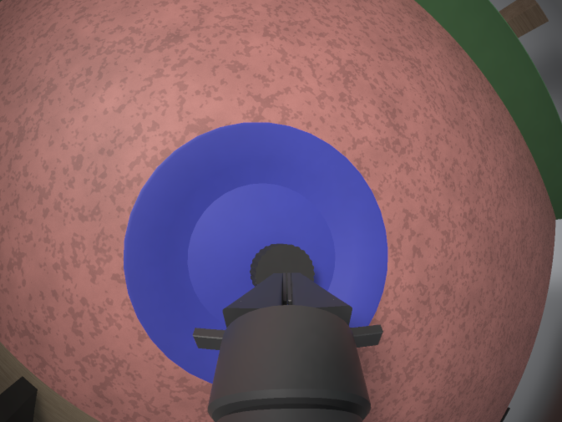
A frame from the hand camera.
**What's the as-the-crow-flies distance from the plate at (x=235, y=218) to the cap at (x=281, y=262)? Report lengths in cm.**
5.2cm.

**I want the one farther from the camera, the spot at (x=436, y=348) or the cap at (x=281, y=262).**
The spot at (x=436, y=348).

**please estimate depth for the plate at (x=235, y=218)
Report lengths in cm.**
20.1cm.

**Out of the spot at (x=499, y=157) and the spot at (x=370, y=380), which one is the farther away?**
The spot at (x=499, y=157).

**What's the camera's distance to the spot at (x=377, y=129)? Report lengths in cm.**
26.2cm.

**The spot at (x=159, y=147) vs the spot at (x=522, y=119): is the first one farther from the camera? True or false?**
False.

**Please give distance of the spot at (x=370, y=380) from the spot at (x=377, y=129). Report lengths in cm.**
29.0cm.

